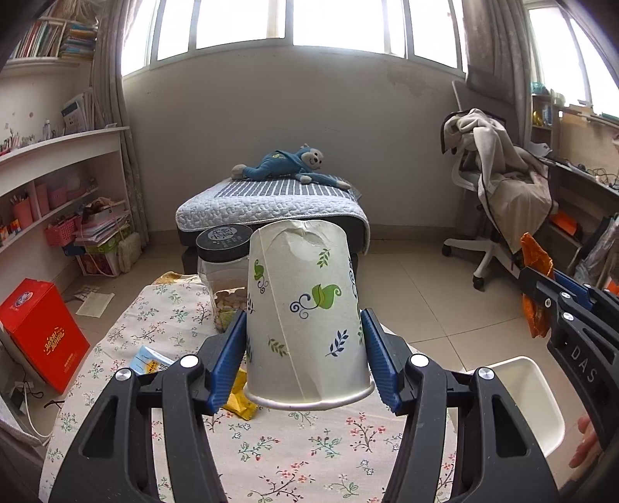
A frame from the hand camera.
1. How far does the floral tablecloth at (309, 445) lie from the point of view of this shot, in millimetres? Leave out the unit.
223
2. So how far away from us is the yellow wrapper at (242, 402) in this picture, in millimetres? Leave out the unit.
266
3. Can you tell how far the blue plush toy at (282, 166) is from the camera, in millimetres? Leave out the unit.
872
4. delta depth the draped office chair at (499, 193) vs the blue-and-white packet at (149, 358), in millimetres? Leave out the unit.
387
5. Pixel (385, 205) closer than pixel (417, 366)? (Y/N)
N.
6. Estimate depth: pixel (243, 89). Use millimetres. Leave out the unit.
925
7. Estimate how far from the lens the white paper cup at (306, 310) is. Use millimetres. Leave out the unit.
88
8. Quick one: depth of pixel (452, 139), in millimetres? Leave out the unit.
872
